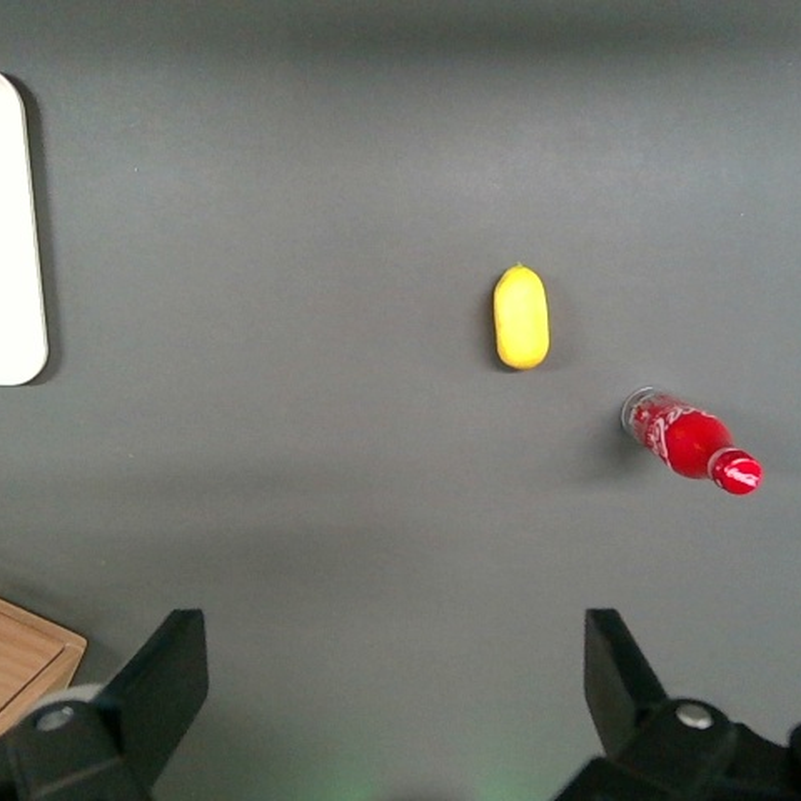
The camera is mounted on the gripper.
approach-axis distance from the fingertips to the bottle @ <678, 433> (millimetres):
310
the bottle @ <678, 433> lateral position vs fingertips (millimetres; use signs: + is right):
188
